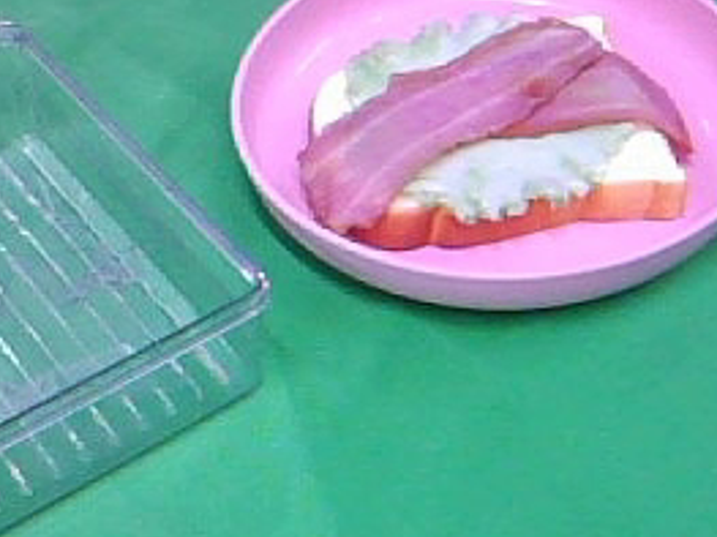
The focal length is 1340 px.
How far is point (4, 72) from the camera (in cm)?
53.8
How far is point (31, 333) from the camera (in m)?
0.489
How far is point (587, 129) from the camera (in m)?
0.511
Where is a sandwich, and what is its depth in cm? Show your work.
Pixel: (470, 132)
Endpoints: (301, 153), (671, 103)
Size in the image = √((671 - 301)² + (153 - 103)²) = 373 px
True size ≈ 14.4 cm
Depth = focal length · true size / size in the image = 1340 · 14.4 / 373 = 51.7 cm
